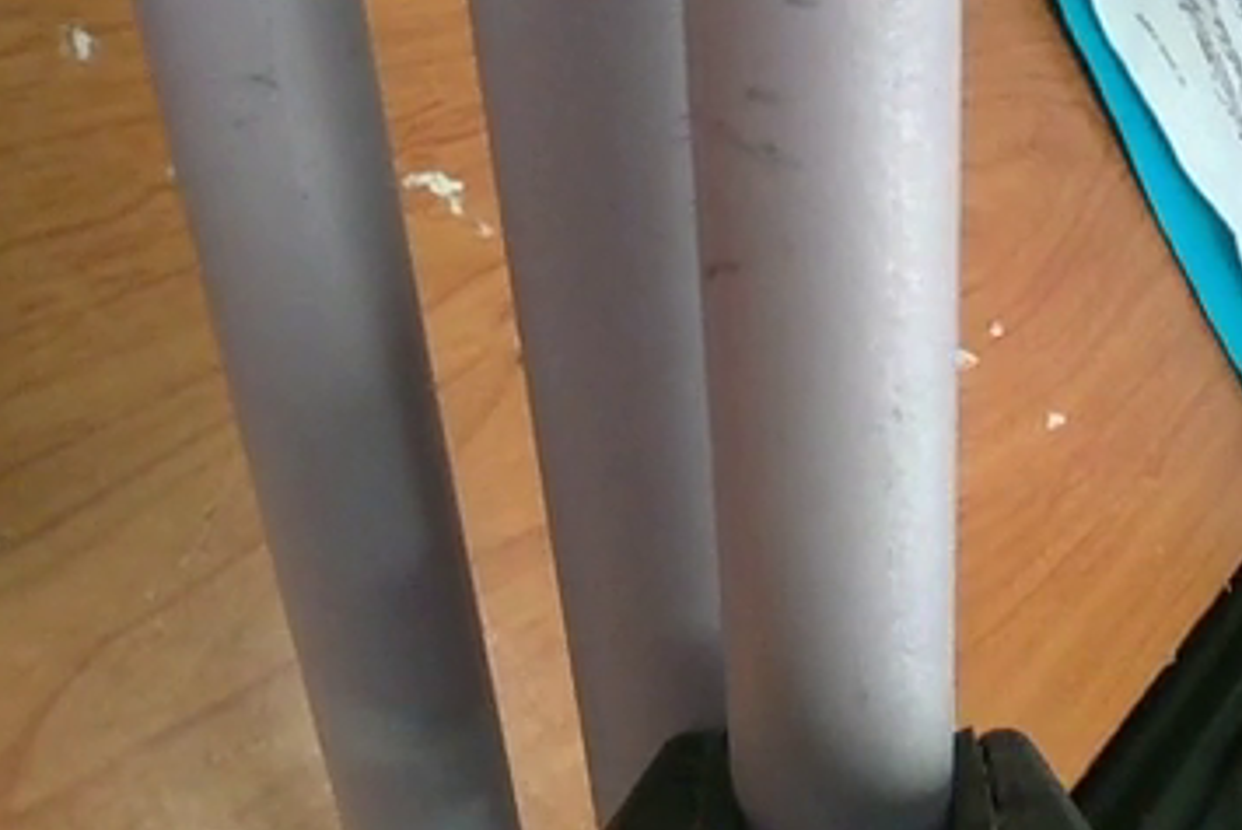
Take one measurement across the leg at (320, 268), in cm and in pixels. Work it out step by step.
Physical span ≈ 1.2 cm
Opposite edges: (206, 297), (403, 248)
Span in the image = √((403 − 206)² + (297 − 248)²) = 203 px
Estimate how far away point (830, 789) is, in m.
0.073
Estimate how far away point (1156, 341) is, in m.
0.363
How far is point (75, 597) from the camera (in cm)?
14.5
